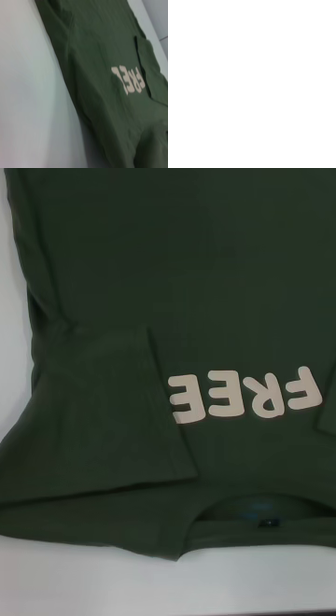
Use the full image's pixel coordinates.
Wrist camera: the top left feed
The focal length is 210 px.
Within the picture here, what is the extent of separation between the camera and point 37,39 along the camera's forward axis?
24.5cm

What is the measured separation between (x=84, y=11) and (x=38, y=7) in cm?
12.5

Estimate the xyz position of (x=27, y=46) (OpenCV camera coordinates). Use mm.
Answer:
(-59, -40, 224)

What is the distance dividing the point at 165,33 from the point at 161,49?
102 millimetres

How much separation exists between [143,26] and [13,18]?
0.63 metres

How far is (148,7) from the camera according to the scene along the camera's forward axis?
3.109 ft

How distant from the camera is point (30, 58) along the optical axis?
0.22 meters

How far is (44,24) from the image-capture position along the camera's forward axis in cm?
27.0

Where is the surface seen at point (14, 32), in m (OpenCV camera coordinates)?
(-0.070, -0.052, 0.214)

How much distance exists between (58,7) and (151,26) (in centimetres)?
69.6

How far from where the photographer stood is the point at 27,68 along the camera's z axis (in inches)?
8.49

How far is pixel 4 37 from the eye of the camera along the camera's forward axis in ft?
0.66

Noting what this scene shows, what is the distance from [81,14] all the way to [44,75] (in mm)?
173

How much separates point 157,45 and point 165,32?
0.13m

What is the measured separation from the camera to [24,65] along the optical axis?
0.696 ft

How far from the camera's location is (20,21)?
0.23 metres

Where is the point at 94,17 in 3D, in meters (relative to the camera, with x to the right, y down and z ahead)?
(0.020, -0.125, 0.404)

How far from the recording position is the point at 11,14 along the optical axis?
0.722 ft
